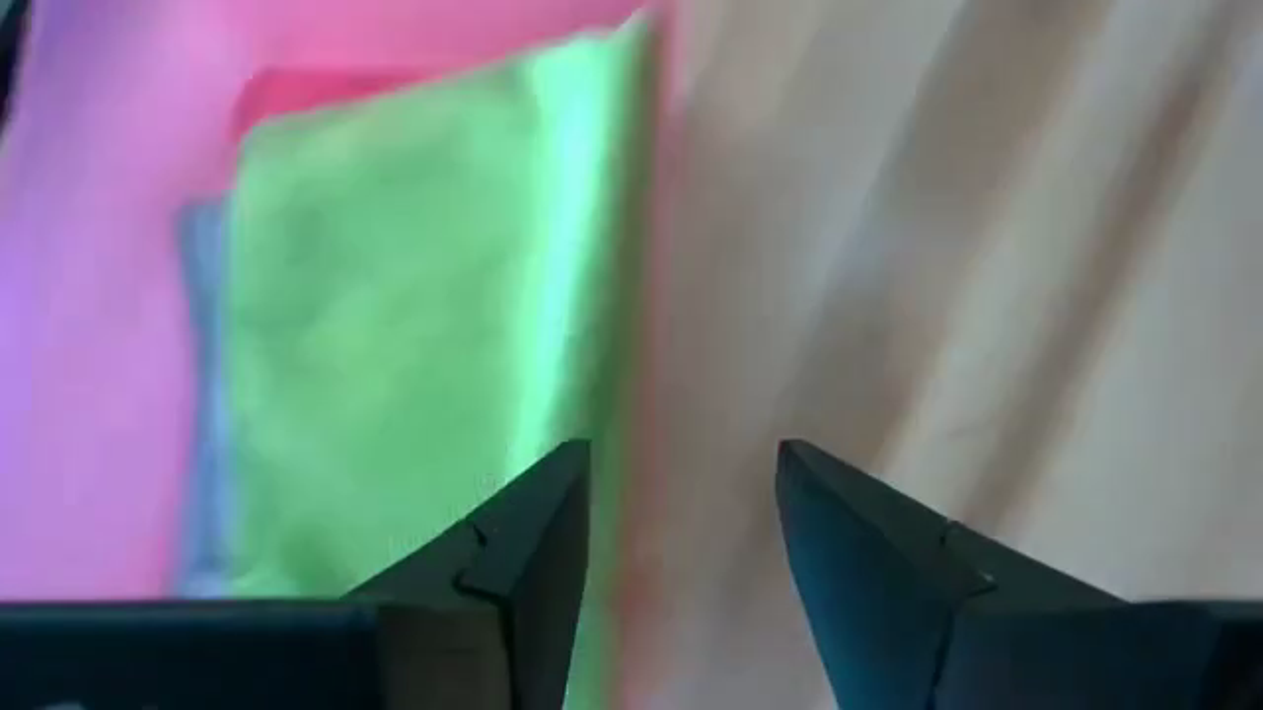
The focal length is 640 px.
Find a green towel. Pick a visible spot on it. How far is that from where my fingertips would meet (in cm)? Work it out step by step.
Where the fingertips would meet: at (695, 472), depth ≈ 11.0 cm
Green towel: at (437, 239), depth ≈ 20.0 cm
Ahead = object depth - fingertip depth = 20.0 - 11.0 = 9.0 cm
Right of the fingertips ≈ -7.3 cm
Down from the fingertips ≈ -5.7 cm
Straight-line distance = sqrt(ahead^2 + right^2 + down^2) = sqrt(9.0^2 + (-7.3)^2 + (-5.7)^2) = 12.9 cm
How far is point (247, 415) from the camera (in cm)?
20.3
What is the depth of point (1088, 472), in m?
0.194
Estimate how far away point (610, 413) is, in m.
0.196
